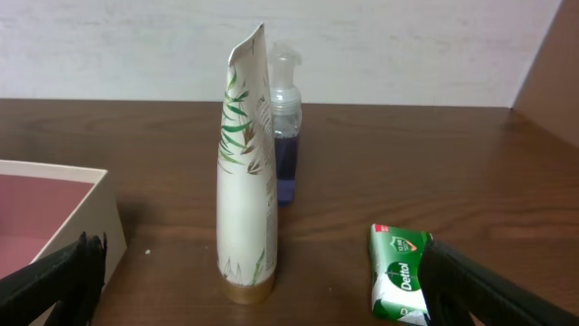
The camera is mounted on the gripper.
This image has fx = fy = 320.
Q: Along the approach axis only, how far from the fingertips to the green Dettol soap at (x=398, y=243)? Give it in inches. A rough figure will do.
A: 6 in
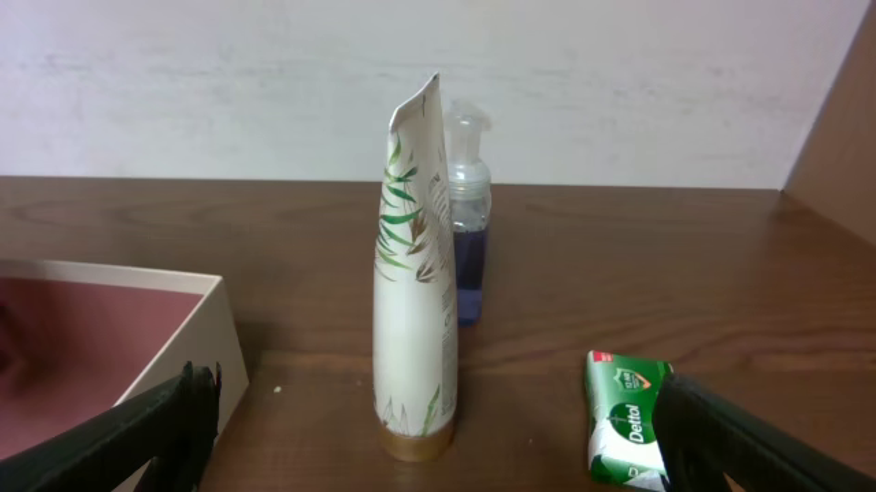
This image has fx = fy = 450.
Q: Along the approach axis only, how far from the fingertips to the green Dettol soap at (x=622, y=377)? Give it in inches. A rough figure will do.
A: 6 in
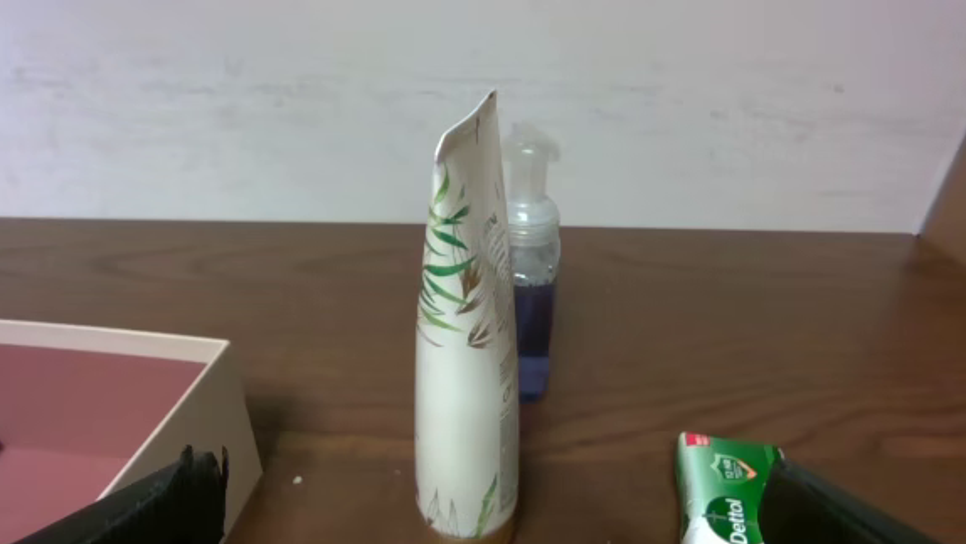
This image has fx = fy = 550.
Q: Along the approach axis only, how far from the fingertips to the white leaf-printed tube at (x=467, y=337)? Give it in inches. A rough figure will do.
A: 4 in
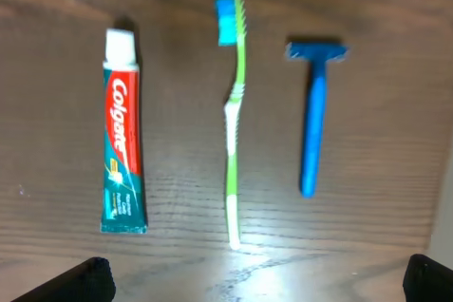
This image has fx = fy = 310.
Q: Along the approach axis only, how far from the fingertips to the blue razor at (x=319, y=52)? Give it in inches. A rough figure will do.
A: 6 in
